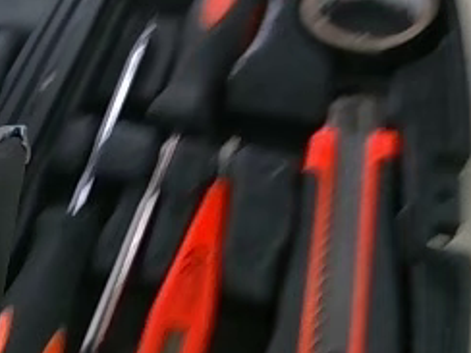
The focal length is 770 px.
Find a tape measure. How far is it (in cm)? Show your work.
Pixel: (369, 6)
Opposite edges: (300, 9), (439, 9)
Size in pixels = 439 - 300 = 139 px
Physical size ≈ 5.3 cm
Distance = focal length · physical size / size in pixels = 770 · 5.3 / 139 = 29.4 cm
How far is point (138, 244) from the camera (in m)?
0.228
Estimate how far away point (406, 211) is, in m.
0.230
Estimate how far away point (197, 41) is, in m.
0.280
